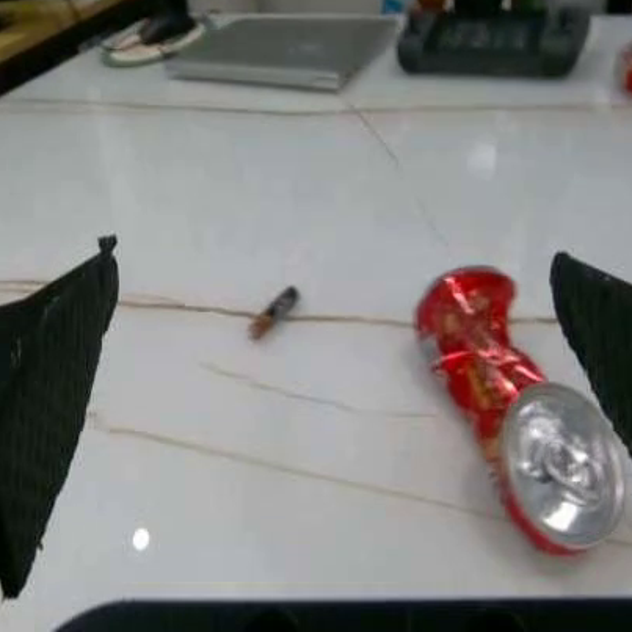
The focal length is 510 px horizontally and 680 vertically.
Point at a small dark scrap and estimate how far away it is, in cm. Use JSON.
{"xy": [273, 312], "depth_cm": 36.2}
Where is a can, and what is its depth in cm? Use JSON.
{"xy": [515, 405], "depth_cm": 23.3}
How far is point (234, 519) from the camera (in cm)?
26.7
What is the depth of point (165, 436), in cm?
31.3
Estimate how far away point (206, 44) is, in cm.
81.1
